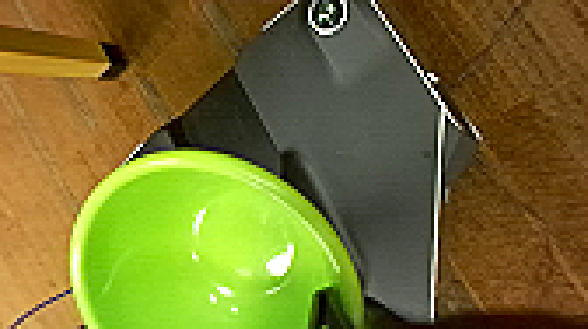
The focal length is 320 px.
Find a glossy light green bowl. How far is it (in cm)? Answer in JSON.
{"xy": [208, 250], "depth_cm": 16.5}
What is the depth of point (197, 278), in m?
0.16
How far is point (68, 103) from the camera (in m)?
1.11
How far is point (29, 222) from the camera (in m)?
1.36
